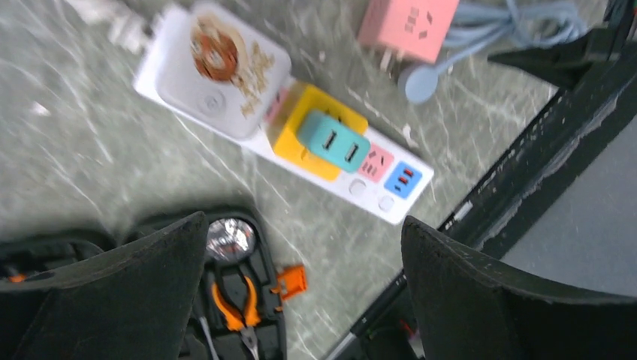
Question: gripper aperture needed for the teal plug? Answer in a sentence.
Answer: The span of the teal plug from edge to edge is 1.0 inches.

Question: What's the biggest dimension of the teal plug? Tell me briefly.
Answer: At its longest, the teal plug measures roughly 2.0 inches.

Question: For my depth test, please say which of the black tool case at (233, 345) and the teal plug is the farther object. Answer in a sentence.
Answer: Between the black tool case at (233, 345) and the teal plug, the one lying at greater depth is the black tool case.

